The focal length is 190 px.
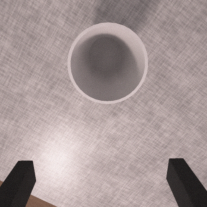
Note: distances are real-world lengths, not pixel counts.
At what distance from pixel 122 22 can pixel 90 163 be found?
25.3cm

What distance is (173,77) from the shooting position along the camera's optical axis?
1.009 ft

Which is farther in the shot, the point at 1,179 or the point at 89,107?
the point at 1,179

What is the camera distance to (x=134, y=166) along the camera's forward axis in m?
0.367

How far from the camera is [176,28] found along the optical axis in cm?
28.3

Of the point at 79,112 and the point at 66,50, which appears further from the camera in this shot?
the point at 79,112

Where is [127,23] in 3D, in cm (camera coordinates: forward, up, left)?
(27.9, 11.7, -3.6)

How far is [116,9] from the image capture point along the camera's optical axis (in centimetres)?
27.3

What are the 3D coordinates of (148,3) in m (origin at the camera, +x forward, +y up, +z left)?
(0.270, 0.141, -0.063)

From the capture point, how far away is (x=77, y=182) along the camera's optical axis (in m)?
0.380

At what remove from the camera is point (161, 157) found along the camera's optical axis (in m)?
0.361

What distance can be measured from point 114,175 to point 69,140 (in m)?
0.115

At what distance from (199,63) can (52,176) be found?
0.332 metres

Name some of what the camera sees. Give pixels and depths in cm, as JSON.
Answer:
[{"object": "cup", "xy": [107, 63], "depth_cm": 29.5}]

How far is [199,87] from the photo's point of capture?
314 mm

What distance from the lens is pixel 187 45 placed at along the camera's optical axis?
0.291 meters

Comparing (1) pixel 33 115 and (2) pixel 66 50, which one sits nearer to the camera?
(2) pixel 66 50

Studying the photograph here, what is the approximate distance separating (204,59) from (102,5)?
0.177m
